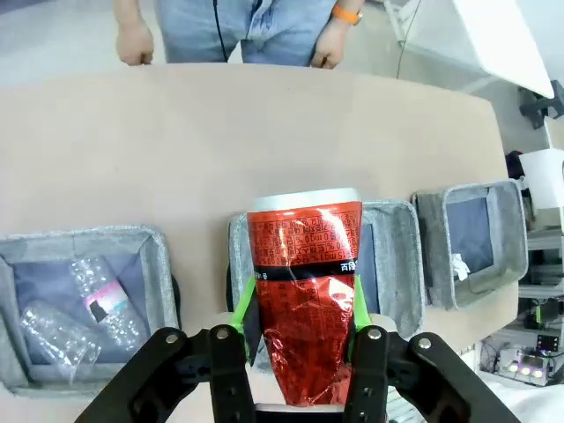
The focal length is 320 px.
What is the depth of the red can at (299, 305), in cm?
12.8
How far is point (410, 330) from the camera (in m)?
0.468
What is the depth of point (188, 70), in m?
0.461
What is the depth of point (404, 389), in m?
0.103
